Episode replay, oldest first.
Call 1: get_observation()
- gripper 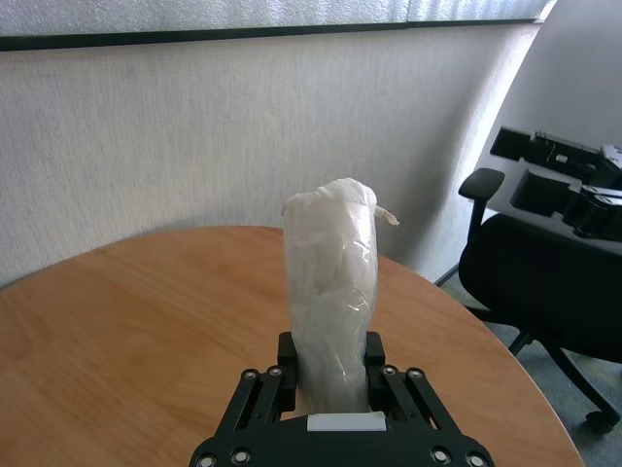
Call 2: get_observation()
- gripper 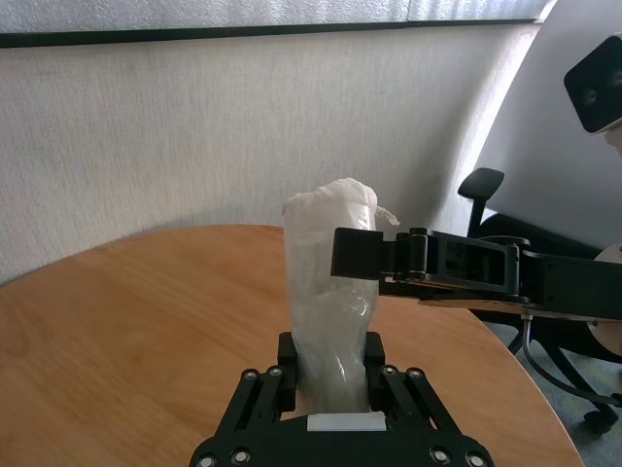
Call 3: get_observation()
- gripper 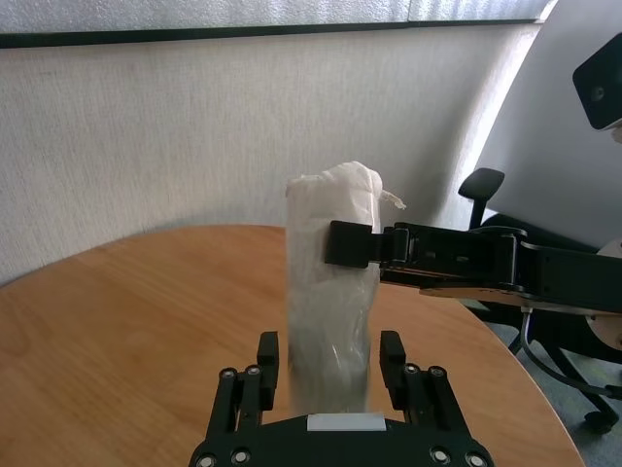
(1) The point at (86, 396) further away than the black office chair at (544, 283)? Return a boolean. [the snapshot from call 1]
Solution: False
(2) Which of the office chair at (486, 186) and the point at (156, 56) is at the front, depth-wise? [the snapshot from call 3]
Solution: Between the office chair at (486, 186) and the point at (156, 56), the one closer to the camera is the point at (156, 56).
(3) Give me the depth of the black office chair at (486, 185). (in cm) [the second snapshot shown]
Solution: The camera sees the black office chair at (486, 185) at a depth of 104.3 centimetres.
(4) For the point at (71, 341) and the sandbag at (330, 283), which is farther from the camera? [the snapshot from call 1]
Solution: Of the point at (71, 341) and the sandbag at (330, 283), the more distant from the viewpoint is the point at (71, 341).
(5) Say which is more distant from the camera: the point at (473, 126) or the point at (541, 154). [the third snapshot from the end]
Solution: Of the two, the point at (473, 126) and the point at (541, 154), the farther is the point at (473, 126).
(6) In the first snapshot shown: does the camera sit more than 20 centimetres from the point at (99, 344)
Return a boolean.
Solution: True
